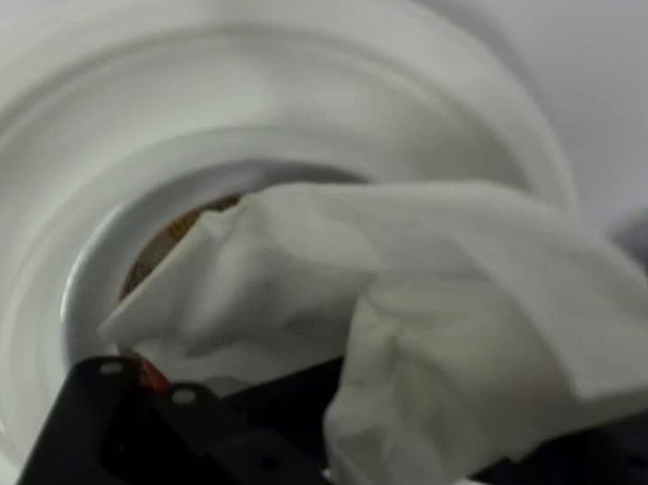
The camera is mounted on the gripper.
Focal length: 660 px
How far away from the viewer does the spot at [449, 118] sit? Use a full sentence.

From the viewpoint of this photo, the spot at [449, 118] is 13.9 cm away.

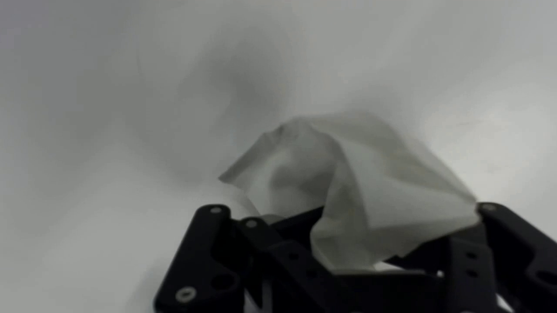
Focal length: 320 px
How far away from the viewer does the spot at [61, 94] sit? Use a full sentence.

From the viewpoint of this photo, the spot at [61, 94] is 15.7 cm away.

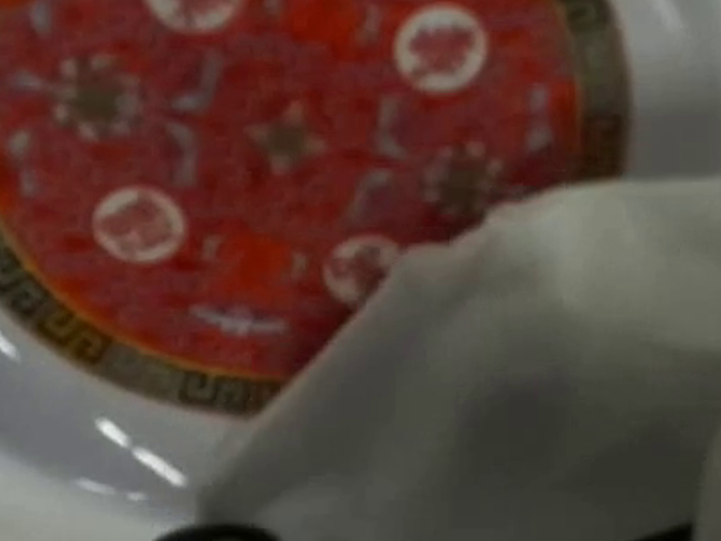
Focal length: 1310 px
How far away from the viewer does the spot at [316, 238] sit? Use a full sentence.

From the viewpoint of this photo, the spot at [316, 238] is 14.1 cm away.

